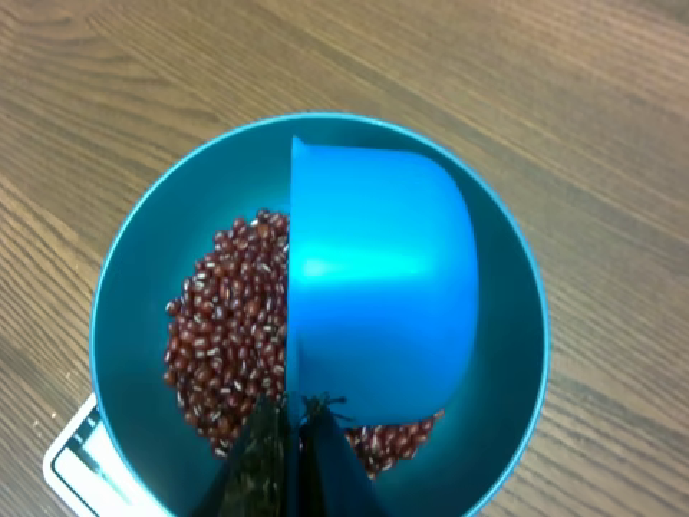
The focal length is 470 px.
Prompt: Which is nearer in depth, the surface at x=474, y=162 or the surface at x=45, y=448?
Response: The surface at x=45, y=448

Prompt: Compare the surface at x=557, y=196 with the surface at x=178, y=451: which one is closer to the camera?
Response: The surface at x=178, y=451

Prompt: What's the camera depth reading for the surface at x=96, y=476? I need it in centimeters.
Response: 22.7 cm

Prompt: How far are the surface at x=33, y=392 and the surface at x=45, y=448 from each other? I need it in centimeters.
Response: 3.2 cm

